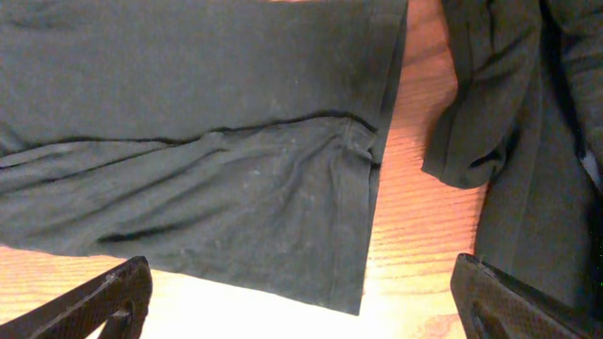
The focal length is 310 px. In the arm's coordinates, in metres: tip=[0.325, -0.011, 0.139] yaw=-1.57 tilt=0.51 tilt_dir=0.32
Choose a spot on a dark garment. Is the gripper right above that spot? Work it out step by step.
Dark garment: at (195, 111)
Where the gripper would land: (331, 222)
Offset right in the image ≈ -0.119 m
Offset up in the image ≈ 0.093 m
Image right, in the arm's axes = (cos(yaw), sin(yaw)) = (cos(-1.57), sin(-1.57)) = (0.001, -1.000)
Image up, in the arm's axes = (-sin(yaw), cos(yaw)) = (1.000, 0.001)
Move = offset right × image right + offset up × image up = -0.119 × (0.001, -1.000) + 0.093 × (1.000, 0.001) = (0.093, 0.119) m
New position = tip + move = (0.325, -0.011) + (0.093, 0.119) = (0.418, 0.108) m
Distance to move = √(0.093² + 0.119²) = 0.151 m
Lined up (within 0.02 m)? 0.151 ≥ 0.02, so no
